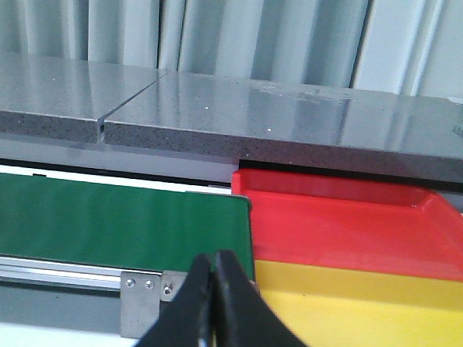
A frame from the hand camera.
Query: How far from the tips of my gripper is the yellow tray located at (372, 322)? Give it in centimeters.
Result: 31.6 cm.
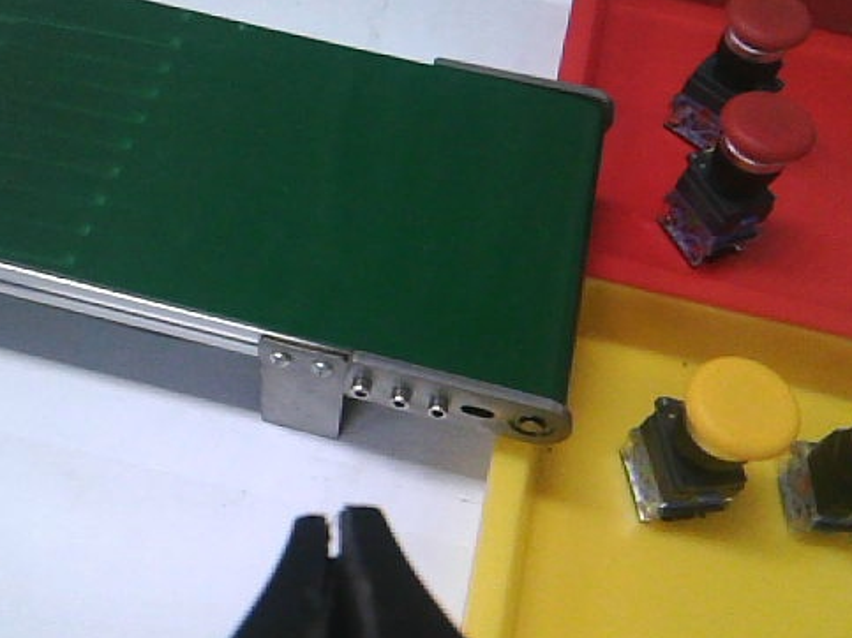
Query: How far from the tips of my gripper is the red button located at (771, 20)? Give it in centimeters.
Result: 38.1 cm.
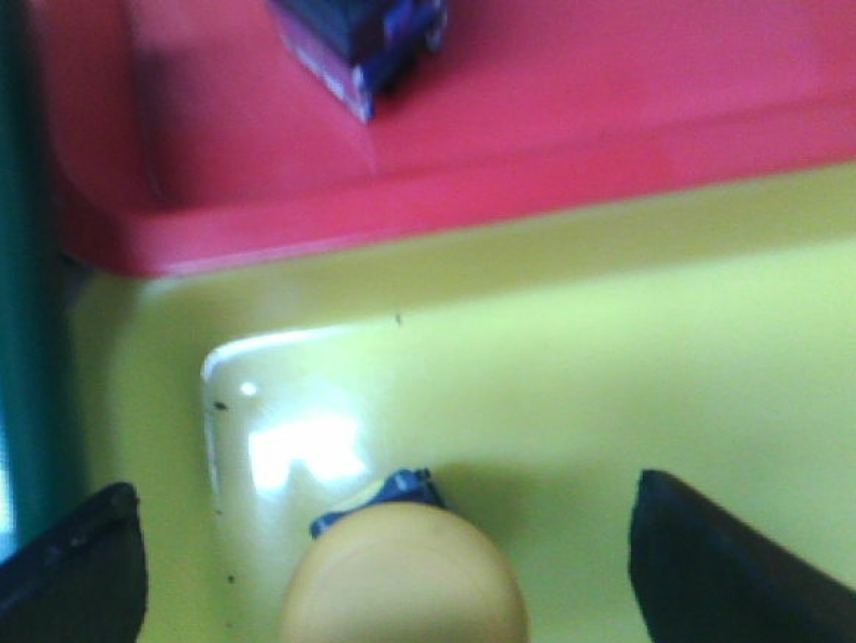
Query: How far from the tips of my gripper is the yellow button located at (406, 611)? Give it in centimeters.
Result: 1.3 cm.
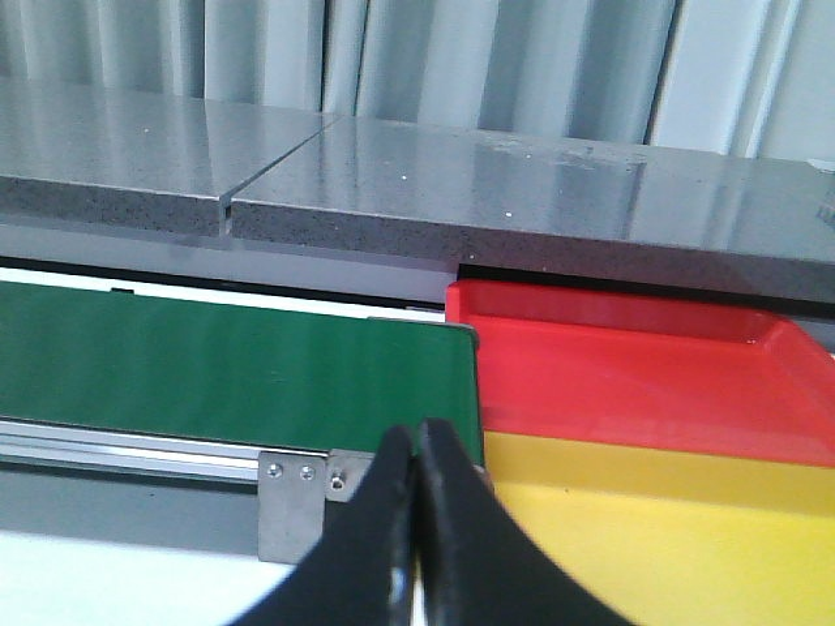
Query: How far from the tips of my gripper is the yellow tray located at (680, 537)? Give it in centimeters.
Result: 31.5 cm.
